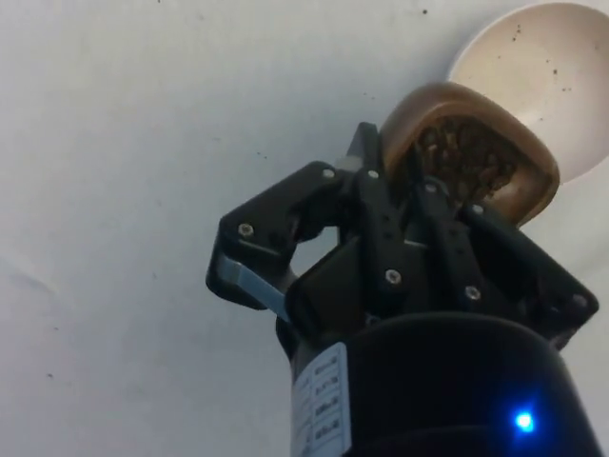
bowl visible:
Y.
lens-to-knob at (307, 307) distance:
Not in view.
the spot at (266, 43) depth (from camera):
39.2 centimeters.
